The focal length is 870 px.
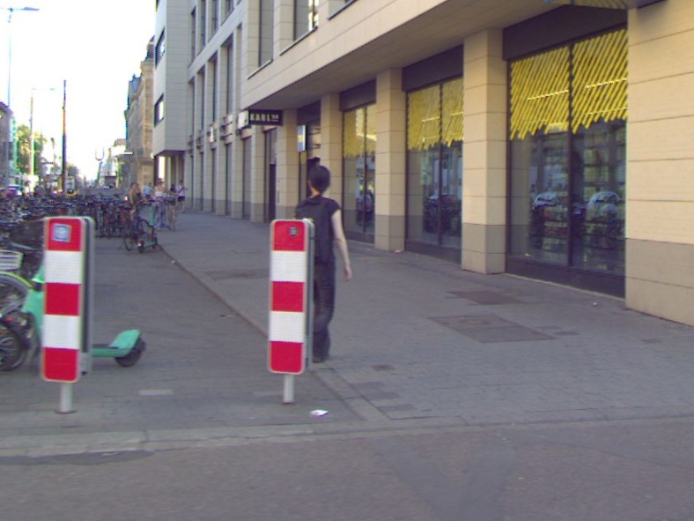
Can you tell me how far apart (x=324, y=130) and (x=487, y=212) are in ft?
31.9

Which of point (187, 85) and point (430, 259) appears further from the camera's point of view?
point (187, 85)

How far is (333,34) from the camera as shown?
16.7m

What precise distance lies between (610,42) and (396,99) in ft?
24.8

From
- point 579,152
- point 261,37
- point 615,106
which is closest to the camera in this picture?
point 615,106

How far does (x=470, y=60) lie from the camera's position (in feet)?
45.6

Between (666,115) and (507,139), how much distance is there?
14.6 feet

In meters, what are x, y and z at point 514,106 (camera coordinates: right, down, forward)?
(2.62, -2.33, 13.46)

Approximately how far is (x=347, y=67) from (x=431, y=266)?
6.42 m

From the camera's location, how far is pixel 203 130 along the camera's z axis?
153 feet

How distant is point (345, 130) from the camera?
2257 cm

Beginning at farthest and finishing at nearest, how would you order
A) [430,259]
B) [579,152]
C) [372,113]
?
1. [579,152]
2. [372,113]
3. [430,259]

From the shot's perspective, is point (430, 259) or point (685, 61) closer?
point (685, 61)

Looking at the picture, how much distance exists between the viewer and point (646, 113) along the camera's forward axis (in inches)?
375

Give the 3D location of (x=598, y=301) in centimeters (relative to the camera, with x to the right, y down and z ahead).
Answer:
(291, 45, 1016)

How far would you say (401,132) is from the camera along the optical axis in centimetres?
1806

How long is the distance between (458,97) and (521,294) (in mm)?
4568

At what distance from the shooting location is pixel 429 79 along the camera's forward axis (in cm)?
1645

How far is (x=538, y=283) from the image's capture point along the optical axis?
461 inches

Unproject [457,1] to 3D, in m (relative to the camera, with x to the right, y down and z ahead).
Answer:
(1.56, -3.50, 11.98)

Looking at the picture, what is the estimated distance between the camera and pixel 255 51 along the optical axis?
88.2ft

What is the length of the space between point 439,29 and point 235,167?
23947 millimetres

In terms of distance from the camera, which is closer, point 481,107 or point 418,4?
point 418,4
